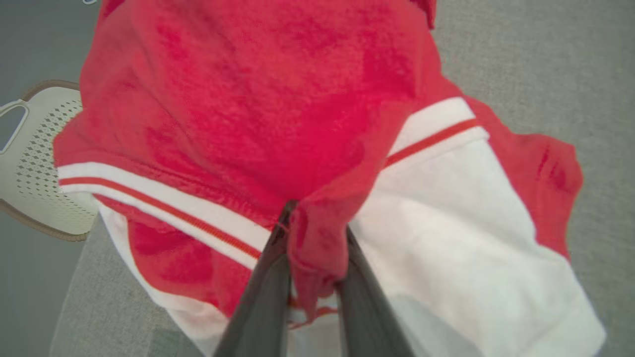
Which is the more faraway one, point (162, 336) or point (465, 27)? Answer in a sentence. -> Of point (162, 336) and point (465, 27), the more distant from the viewpoint is point (465, 27).
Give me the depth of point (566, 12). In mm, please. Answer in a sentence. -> In camera coordinates, point (566, 12) has a depth of 168mm.
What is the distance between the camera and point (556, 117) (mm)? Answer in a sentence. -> Point (556, 117) appears at a camera distance of 137mm.
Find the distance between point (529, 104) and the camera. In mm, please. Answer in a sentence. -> Along the camera's viewing axis, point (529, 104) is 140mm out.
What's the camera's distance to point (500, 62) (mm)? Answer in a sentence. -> The z-distance from the camera to point (500, 62) is 151mm.
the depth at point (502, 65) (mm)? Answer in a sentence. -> Point (502, 65) has a depth from the camera of 150mm.
